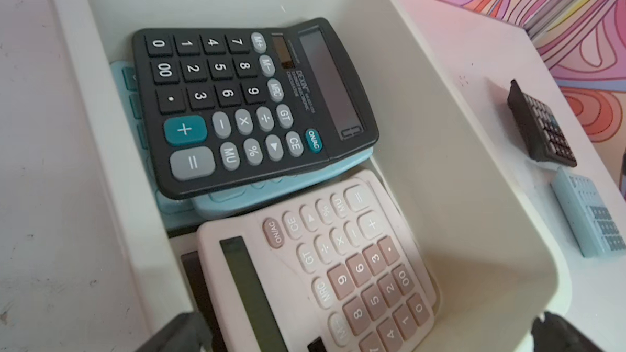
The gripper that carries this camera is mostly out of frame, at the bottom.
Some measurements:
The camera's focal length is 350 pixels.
left or right from the jaws to the black calculator at pixel (254, 98) = Left
forward fingertip travel left to the white calculator at pixel (320, 286) = 4 inches
the light blue calculator at pixel (183, 214) fingertip range = 6 inches
lateral correction for the white calculator at pixel (320, 286) = Left
the black calculator at pixel (254, 98) forward offset from fingertips along the approach axis = 6 inches
